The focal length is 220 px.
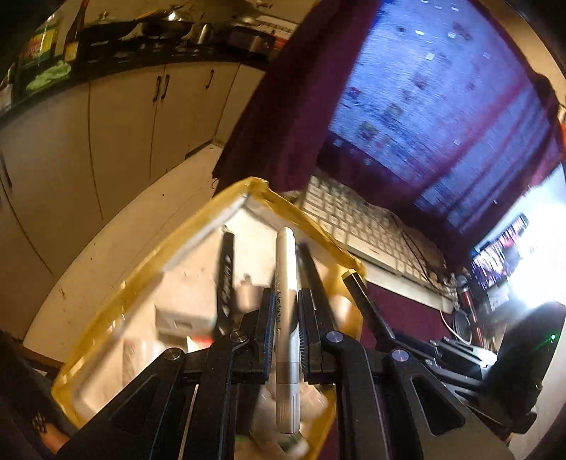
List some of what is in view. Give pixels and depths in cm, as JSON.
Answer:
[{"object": "silver pen", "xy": [286, 318], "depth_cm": 10.4}]

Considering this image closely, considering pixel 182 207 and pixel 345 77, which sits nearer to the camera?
pixel 345 77

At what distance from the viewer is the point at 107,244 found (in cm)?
79.2

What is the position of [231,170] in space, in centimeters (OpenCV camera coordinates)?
(-7.3, -9.6, 28.6)

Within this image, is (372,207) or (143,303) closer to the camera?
(143,303)

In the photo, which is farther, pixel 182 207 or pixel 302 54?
pixel 182 207

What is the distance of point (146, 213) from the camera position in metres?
0.987

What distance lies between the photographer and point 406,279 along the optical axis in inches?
13.47

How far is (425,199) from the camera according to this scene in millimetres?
331

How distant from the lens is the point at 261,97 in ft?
0.706

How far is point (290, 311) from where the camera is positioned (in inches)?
4.22

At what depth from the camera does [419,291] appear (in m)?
0.345

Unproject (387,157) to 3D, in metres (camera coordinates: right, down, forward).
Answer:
(0.172, -0.136, 0.313)

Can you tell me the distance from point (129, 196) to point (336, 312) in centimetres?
117.4

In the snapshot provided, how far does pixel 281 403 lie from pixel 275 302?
0.055 meters

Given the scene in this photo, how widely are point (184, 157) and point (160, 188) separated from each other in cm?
30.6

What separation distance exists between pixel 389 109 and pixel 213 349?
351mm

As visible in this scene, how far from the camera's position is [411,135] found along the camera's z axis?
0.269 m
